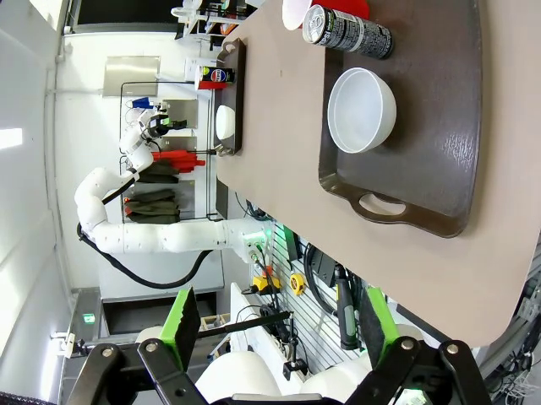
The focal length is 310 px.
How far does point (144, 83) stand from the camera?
359.8cm

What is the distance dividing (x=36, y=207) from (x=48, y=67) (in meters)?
1.76

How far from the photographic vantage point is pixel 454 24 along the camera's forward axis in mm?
261

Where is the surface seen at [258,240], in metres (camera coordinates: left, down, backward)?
(0.049, 0.120, -1.144)

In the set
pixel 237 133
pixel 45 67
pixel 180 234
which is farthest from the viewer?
pixel 45 67

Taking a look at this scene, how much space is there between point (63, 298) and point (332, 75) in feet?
15.76

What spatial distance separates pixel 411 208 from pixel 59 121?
438.5 cm

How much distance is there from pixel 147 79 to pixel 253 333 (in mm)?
3618

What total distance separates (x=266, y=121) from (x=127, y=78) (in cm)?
364.2

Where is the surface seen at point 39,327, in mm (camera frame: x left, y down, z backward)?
(2811, 1444, -2747)

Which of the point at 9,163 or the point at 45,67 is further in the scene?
the point at 45,67

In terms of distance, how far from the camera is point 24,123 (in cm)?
249.2

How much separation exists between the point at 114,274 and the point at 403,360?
501.8 cm

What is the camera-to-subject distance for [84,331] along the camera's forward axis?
365.2cm

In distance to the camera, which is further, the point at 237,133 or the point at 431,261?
the point at 237,133

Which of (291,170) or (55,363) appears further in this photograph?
(55,363)

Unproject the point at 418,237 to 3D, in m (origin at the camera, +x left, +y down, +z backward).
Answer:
(-0.188, 0.036, -0.358)

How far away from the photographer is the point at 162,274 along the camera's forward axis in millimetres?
4508

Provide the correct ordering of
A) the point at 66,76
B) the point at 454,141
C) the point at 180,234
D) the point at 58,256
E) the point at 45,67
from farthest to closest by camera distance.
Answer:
1. the point at 58,256
2. the point at 66,76
3. the point at 45,67
4. the point at 180,234
5. the point at 454,141

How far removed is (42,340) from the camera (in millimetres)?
2763

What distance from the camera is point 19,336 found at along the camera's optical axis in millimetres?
2233

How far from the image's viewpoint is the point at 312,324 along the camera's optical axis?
89.1 centimetres

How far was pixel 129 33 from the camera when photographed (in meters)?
3.28
